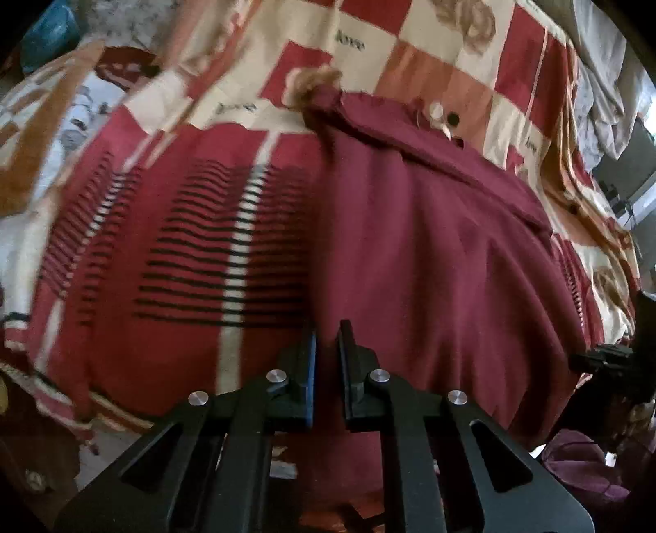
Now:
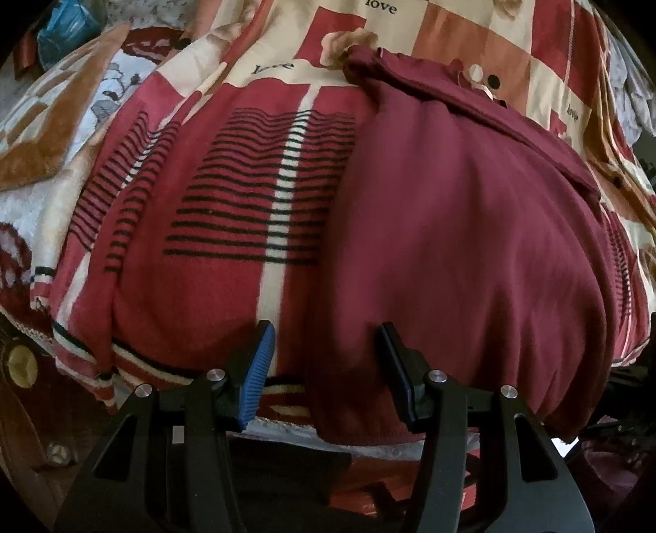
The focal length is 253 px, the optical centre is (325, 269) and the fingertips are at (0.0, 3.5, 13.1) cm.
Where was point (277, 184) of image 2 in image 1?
[232, 249]
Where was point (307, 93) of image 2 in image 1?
[266, 141]
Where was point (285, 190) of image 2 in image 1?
[240, 255]
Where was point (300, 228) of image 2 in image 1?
[254, 294]
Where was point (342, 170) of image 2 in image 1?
[293, 235]
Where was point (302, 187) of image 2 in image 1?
[255, 252]
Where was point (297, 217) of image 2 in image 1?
[251, 283]
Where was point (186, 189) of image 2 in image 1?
[149, 250]
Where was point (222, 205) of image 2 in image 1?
[182, 270]
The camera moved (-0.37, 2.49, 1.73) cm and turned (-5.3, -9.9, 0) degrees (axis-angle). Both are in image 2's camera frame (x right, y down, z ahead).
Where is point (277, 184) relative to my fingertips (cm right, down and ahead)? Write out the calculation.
Same point in image 1: (232, 249)
Lens distortion: small
With the camera's turn undone = (232, 249) rotated by (5.3, 9.9, 0) degrees = (278, 227)
Parallax in y = 227 − 184 = 43 px
Pixels from centre = 227 − 269 = -42 px
Depth = (focal length × move down − pixels from centre × move ahead) / parallax = (253 × 2.49 − (-42) × 1.73) / 43 = (629.97 − (-72.66)) / 43 = 702.63 / 43 = 16.3 cm
Right of the camera ≈ -3.3 cm
Down from the camera ≈ -5.7 cm
Offset = (right, down, depth) − fingertips = (-3.3, -5.7, 16.3) − (0.0, 3.5, 13.1) = (-3.3, -9.2, 3.2) cm
If I closed now, would that point be between the fingertips? no
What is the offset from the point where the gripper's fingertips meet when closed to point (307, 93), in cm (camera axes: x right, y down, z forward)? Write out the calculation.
Same point in image 1: (266, 141)
Lens distortion: too large to triangulate
Depth by eye ≈ 21.0 cm
Right of the camera ≈ -1.8 cm
Down from the camera ≈ -17.7 cm
Offset = (right, down, depth) − fingertips = (-1.8, -17.7, 21.0) − (0.0, 3.5, 13.1) = (-1.8, -21.2, 7.9) cm
If I closed now, would that point be between the fingertips? no
